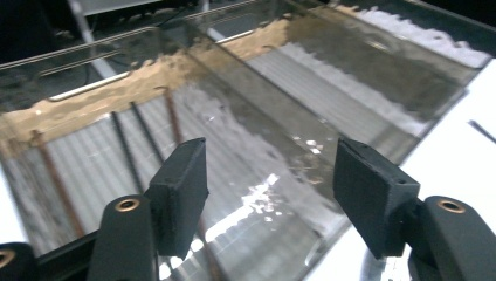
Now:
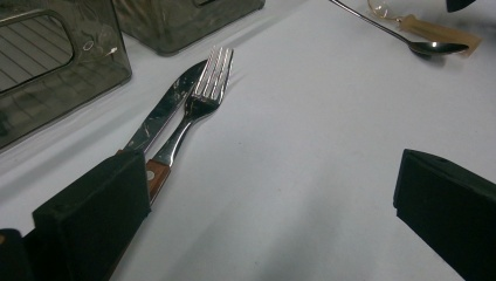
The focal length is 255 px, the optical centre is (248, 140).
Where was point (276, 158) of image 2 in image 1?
out of view
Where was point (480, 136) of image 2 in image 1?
out of view
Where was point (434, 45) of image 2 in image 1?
out of view
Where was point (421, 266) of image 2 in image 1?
out of view
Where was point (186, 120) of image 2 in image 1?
out of view
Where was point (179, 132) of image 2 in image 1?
out of view
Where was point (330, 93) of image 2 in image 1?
out of view
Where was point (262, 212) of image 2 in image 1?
out of view
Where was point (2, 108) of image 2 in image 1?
out of view
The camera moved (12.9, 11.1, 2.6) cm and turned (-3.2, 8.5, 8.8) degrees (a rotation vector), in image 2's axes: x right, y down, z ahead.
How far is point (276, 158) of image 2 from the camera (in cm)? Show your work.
Same point in image 1: out of view, so can't triangulate
Depth ≈ 16.2 cm
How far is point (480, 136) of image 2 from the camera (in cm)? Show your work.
Same point in image 1: out of view, so can't triangulate
Depth ≈ 19.6 cm
